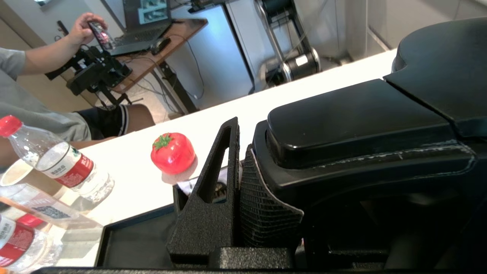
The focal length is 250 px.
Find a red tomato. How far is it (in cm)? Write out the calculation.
Pixel: (172, 153)
Edges: (157, 137), (188, 168)
Size in the image = sqrt((188 - 157)**2 + (168 - 137)**2) = 44 px
True size ~ 8.1 cm
Depth = focal length * true size / size in the image = 250 * 8.1 / 44 = 46.0 cm
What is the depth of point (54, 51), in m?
0.993
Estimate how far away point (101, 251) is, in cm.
39.6
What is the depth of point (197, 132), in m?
0.529
